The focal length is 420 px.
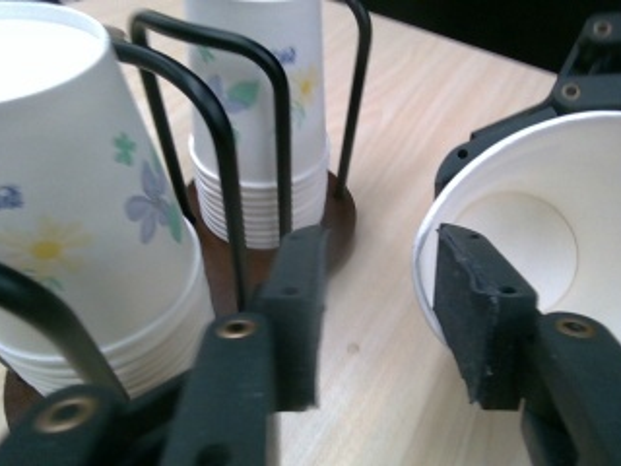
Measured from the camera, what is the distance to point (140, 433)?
0.067 meters

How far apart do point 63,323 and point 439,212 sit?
8.8 cm

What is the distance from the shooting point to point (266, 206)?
0.209m

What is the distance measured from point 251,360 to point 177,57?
1.304 feet

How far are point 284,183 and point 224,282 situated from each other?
0.221 ft

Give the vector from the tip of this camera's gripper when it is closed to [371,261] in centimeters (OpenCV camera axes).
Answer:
(1.9, 0.9, 13.5)

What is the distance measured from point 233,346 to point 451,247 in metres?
0.046

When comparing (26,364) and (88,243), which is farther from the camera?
(26,364)

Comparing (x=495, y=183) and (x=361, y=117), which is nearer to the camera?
(x=495, y=183)

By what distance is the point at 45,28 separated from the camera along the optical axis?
0.109 meters

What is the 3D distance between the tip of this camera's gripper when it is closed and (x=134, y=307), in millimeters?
75

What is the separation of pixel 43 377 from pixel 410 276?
17.6cm

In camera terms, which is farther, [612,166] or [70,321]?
[612,166]

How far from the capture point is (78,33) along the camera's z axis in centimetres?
10.8

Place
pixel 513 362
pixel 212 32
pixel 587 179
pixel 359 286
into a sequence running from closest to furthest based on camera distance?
1. pixel 513 362
2. pixel 587 179
3. pixel 212 32
4. pixel 359 286

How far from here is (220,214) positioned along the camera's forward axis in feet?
0.730

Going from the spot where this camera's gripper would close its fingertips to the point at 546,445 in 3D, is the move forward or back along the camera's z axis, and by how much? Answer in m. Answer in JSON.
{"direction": "back", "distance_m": 0.052}

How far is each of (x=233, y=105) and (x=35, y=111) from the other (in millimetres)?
94

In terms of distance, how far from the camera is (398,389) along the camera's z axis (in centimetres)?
19.6

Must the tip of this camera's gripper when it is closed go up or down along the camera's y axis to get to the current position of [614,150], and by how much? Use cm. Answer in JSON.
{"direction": "up", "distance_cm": 3.0}

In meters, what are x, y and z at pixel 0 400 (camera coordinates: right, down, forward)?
(-0.131, 0.072, 0.188)

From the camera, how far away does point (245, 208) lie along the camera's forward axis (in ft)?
0.689

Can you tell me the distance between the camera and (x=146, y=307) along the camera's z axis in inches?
5.34

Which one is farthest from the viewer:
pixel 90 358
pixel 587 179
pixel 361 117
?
pixel 361 117

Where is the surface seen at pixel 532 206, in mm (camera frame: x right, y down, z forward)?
(79, -9, 145)

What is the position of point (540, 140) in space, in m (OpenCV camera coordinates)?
(0.062, -0.025, 0.109)

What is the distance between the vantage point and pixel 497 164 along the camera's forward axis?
4.61 inches
